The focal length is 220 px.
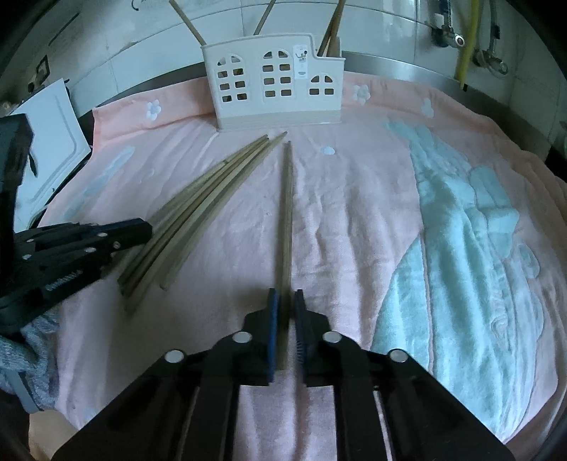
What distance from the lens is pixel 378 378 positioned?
6.3 cm

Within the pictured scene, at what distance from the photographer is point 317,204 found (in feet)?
0.585

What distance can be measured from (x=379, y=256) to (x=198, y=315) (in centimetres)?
12.7

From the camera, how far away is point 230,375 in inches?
2.29

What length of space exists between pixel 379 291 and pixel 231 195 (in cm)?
14.7

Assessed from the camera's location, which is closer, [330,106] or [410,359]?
[410,359]

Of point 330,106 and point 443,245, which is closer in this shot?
point 443,245

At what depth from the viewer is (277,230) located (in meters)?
0.164

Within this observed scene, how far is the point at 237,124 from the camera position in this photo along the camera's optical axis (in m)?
0.286

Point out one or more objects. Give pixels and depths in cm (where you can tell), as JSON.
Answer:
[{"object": "single chopstick", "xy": [287, 212], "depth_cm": 17.5}, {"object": "yellow pipe", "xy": [468, 39]}, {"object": "white house-shaped utensil holder", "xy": [275, 85], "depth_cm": 24.0}, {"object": "white panel", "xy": [49, 141]}]

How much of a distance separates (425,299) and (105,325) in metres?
0.234

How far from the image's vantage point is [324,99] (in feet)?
0.859

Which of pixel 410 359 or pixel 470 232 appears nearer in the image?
pixel 410 359

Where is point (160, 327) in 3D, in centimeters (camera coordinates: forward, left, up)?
(11.9, 8.1, -5.7)

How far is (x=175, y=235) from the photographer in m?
0.167

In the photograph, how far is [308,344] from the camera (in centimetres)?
7.7

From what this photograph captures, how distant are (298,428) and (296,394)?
20mm

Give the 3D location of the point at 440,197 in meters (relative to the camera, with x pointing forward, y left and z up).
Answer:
(0.170, -0.155, 0.043)
